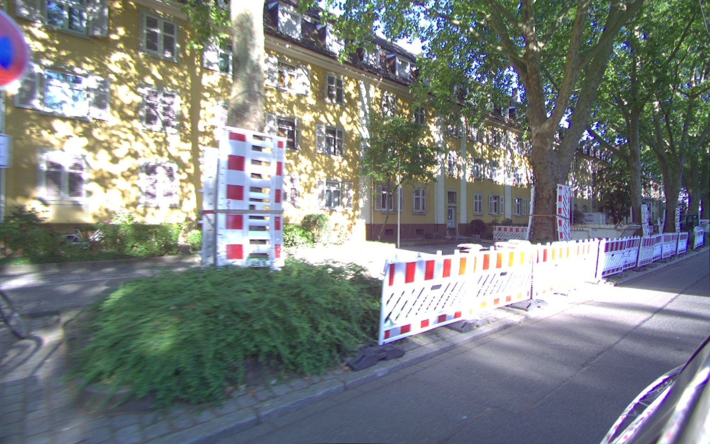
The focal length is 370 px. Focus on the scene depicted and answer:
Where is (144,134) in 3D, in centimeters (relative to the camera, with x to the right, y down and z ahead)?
(-823, -321, 1468)

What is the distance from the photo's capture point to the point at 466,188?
1152 inches

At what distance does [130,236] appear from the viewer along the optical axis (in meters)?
11.4

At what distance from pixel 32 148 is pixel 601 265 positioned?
18.0 meters

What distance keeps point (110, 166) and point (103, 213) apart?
175 cm

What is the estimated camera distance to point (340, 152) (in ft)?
69.1

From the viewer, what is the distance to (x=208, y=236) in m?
5.40

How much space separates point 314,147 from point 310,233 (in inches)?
228

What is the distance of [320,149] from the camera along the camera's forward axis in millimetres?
20182

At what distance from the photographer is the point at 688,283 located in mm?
9171

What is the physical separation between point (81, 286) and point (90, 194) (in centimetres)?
732

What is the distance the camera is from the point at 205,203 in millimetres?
5392

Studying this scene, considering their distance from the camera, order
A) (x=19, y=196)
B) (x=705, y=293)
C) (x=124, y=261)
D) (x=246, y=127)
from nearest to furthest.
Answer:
(x=246, y=127) → (x=705, y=293) → (x=124, y=261) → (x=19, y=196)

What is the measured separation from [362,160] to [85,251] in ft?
42.0

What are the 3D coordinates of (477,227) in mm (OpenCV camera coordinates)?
(9901, 744, 28430)

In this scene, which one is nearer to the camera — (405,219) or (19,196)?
(19,196)

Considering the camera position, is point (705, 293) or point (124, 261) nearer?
point (705, 293)

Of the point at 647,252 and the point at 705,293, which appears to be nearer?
the point at 705,293

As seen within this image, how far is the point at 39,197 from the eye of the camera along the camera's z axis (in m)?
12.6

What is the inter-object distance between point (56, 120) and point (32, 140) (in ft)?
3.23

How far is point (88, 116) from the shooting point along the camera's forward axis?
13474mm

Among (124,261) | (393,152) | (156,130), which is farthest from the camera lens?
(393,152)

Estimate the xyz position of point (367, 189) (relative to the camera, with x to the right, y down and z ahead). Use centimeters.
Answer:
(103, -168, 2245)
